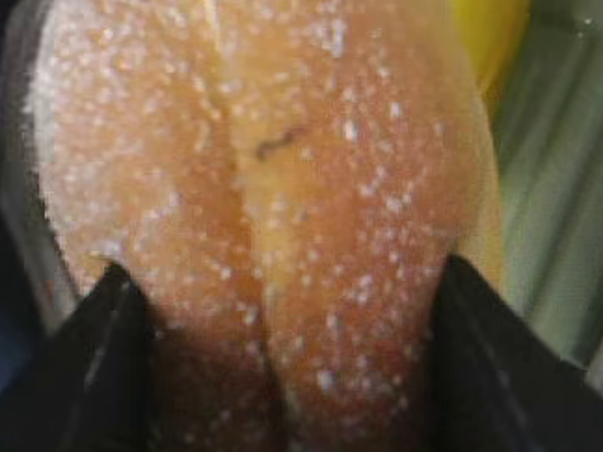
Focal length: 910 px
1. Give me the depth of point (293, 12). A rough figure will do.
103mm
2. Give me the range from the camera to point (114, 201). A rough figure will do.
109mm
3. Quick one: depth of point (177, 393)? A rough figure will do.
111mm
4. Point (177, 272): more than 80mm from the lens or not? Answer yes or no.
Yes
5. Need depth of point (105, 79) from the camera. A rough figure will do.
107mm
